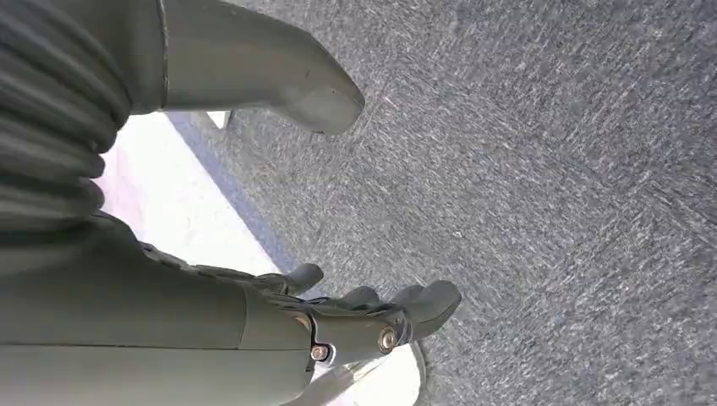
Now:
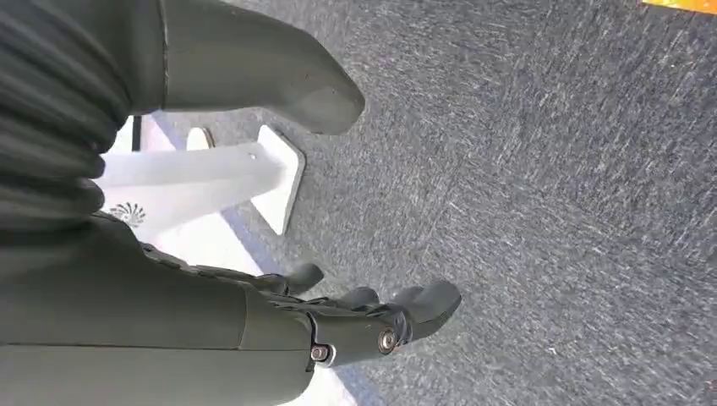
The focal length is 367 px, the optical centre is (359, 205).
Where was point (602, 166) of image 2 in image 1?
[522, 65]
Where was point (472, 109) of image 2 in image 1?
[415, 0]
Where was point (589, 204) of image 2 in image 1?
[507, 102]
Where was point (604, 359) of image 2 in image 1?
[498, 240]
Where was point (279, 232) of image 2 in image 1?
[220, 125]
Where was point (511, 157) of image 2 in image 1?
[446, 53]
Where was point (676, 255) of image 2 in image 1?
[567, 151]
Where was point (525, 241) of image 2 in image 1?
[448, 137]
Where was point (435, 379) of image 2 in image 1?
[360, 263]
